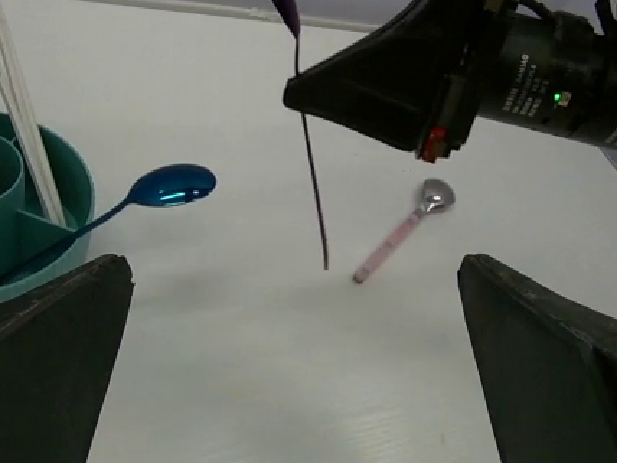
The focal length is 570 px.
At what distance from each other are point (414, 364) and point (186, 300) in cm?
20.6

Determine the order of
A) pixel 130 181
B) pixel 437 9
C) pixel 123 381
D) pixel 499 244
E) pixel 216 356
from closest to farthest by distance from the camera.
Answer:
pixel 437 9, pixel 123 381, pixel 216 356, pixel 130 181, pixel 499 244

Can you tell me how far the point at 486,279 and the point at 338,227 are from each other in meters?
0.438

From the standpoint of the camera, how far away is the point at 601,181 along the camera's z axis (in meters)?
0.804

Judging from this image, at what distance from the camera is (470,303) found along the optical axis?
0.145m

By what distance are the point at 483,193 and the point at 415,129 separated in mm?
413

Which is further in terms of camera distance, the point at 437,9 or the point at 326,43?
the point at 326,43

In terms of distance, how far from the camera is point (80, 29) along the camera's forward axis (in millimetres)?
606

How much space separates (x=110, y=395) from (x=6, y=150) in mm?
179

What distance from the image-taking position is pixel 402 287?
55.2 cm

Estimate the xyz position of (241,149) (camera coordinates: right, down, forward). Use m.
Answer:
(-0.069, -0.086, 0.583)

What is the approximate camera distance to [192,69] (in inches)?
24.88

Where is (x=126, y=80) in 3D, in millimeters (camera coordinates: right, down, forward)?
(-191, -159, 584)

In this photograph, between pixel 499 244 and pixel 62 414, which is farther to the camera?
pixel 499 244

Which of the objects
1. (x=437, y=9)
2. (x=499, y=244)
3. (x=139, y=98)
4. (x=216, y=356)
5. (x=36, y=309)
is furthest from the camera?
(x=499, y=244)

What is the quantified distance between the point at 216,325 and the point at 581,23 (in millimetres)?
333

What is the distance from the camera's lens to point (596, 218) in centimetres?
74.0

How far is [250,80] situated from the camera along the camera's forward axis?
65.8cm

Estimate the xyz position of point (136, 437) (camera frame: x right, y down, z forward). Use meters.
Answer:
(-0.117, 0.139, 0.389)

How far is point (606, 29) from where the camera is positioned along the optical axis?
0.268m

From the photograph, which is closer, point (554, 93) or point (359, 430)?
point (554, 93)

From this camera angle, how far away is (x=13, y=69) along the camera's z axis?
378 millimetres

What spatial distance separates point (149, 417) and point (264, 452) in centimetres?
8.6
